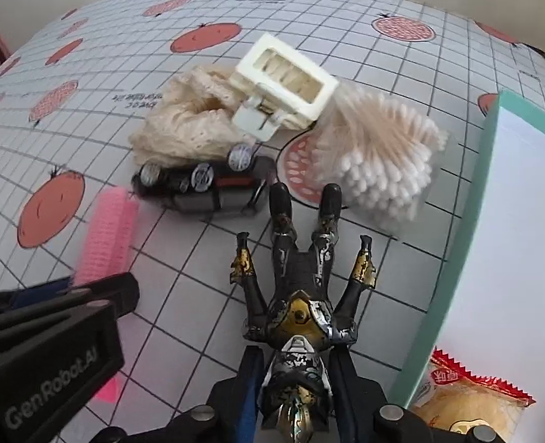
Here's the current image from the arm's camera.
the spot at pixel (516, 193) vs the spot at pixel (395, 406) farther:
spot at pixel (516, 193)
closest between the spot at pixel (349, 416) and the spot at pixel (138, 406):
spot at pixel (349, 416)
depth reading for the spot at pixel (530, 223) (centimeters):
13.8
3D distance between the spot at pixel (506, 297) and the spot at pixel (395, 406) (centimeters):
9.9
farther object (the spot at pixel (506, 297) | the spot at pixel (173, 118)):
spot at pixel (173, 118)
